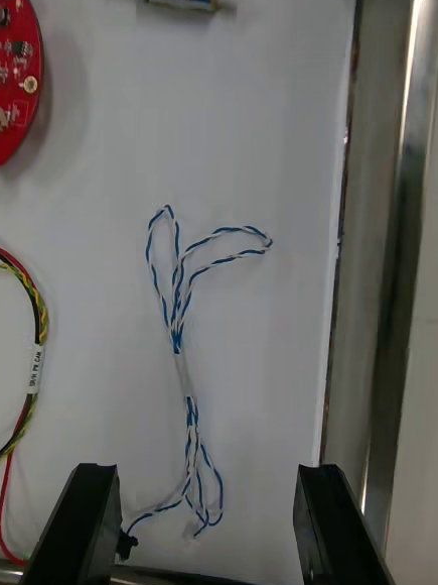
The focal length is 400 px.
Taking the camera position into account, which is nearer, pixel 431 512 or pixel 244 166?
pixel 244 166

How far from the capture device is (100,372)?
181mm

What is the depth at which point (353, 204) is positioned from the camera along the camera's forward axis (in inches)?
6.37

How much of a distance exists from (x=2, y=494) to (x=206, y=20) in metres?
0.236

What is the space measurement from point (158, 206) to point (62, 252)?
48 millimetres

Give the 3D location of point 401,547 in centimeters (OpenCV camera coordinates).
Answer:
(8.5, 11.9, 18.9)

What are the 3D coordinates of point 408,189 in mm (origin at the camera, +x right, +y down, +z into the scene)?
(64, -35, 134)

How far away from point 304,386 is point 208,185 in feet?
0.317

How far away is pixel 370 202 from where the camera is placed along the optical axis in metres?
0.152

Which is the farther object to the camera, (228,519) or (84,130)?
(228,519)

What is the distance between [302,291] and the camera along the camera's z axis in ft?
0.560

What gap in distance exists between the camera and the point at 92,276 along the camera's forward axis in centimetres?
17.5

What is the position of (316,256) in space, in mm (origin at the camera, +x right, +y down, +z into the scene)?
(41, -15, 168)

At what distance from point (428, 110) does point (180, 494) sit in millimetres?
187

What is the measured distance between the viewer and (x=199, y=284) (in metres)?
0.172

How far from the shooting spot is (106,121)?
6.45 inches

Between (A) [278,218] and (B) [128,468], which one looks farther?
(B) [128,468]

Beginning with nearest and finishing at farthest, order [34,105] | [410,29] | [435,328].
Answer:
[410,29] → [34,105] → [435,328]

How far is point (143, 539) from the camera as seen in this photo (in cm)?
19.3

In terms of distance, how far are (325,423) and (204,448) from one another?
0.183 feet

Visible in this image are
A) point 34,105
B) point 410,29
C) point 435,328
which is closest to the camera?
point 410,29

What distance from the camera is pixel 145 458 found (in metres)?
0.187
